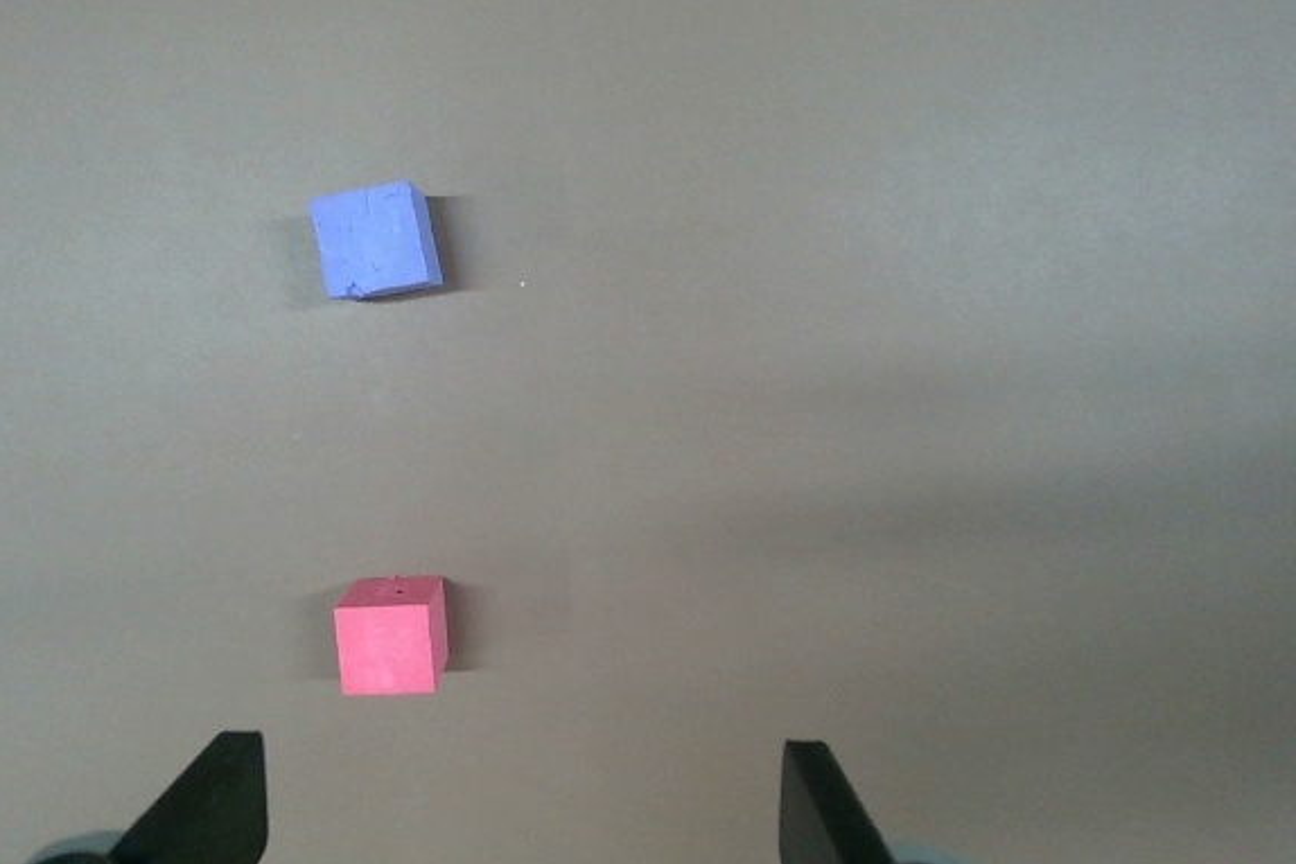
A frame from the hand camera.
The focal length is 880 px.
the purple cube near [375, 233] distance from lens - 51 cm
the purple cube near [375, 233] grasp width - 7 cm
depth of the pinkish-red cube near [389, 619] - 55 cm
